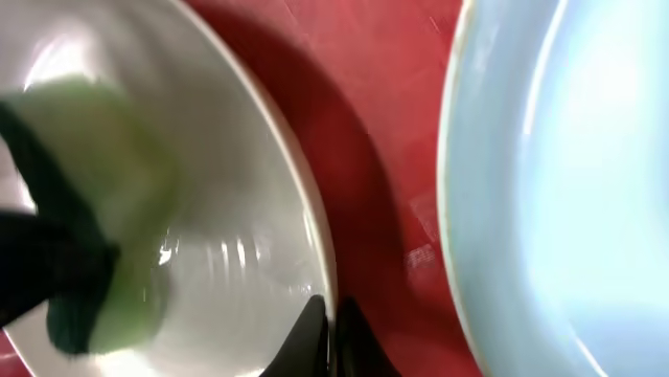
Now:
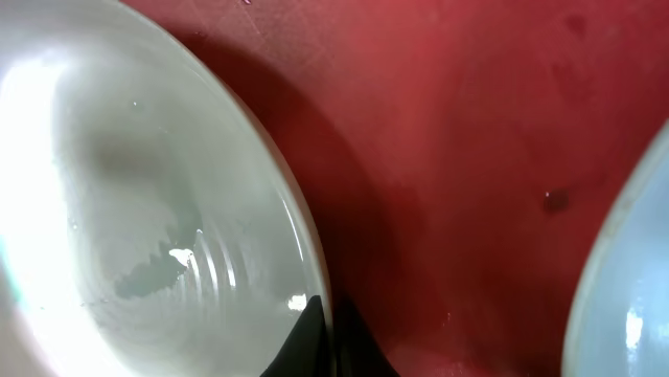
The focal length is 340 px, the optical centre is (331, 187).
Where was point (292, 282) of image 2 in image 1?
[240, 186]
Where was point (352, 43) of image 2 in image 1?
out of view
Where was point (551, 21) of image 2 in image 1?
out of view
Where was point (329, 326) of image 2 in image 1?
on the gripper
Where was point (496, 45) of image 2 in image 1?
out of view
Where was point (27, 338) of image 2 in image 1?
hidden
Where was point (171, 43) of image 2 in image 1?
out of view
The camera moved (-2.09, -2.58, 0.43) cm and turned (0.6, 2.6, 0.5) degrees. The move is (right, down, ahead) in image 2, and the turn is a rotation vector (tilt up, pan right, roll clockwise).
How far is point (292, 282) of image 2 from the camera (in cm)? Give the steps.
In image 1: (240, 186)
Lens distortion: small
With the camera's turn undone = (240, 186) rotated by (-0.6, -2.6, -0.5) degrees = (223, 190)
Disparity in y = 190 - 282 = -92 px
Pixels from centre = 190 - 187 = 3 px
Depth = (focal length * move down - pixels from centre * move ahead) / disparity = (340 * (-2.58) - 3 * 0.43) / (-92) = (-877.2 - 1.29) / (-92) = -878.49 / (-92) = 9.5 cm
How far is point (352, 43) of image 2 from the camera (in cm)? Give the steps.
In image 1: out of view, so can't triangulate
Depth ~ 8.2 cm
